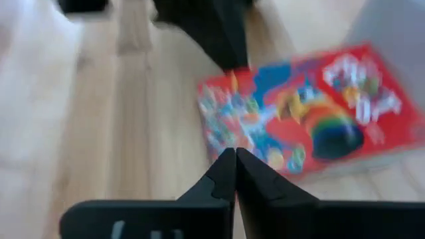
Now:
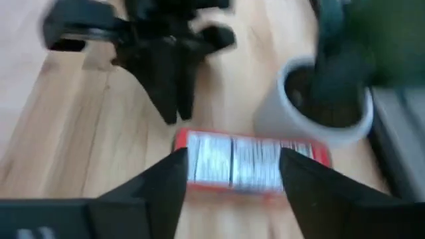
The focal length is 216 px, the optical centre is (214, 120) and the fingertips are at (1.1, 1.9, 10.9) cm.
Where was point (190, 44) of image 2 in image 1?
out of view
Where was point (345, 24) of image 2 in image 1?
out of view
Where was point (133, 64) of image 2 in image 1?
[179, 14]
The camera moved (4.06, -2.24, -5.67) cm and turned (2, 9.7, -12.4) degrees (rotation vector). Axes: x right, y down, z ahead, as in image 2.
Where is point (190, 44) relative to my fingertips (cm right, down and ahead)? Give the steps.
Match in image 1: out of view, so can't triangulate
Depth by eye ≈ 21.1 cm
Right of the camera = (x − centre x) × depth / focal length = (190 − 214) × 21.1 / 216 = -2.3 cm
Down from the camera = (y − centre y) × depth / focal length = (44 − 120) × 21.1 / 216 = -7.4 cm
From the fingertips = (right, down, depth) − fingertips = (-2.3, -7.4, 21.1) − (1.1, 1.9, 10.9) = (-3.4, -9.3, 10.2) cm
Between the fingers? no
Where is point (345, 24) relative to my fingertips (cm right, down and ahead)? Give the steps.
Match in image 1: out of view, so can't triangulate
Depth by eye ≈ 15.8 cm
Right of the camera = (x − centre x) × depth / focal length = (345 − 214) × 15.8 / 216 = 9.6 cm
Down from the camera = (y − centre y) × depth / focal length = (24 − 120) × 15.8 / 216 = -7.0 cm
From the fingertips = (right, down, depth) − fingertips = (9.6, -7.0, 15.8) − (1.1, 1.9, 10.9) = (8.5, -8.9, 4.9) cm
Between the fingers? no
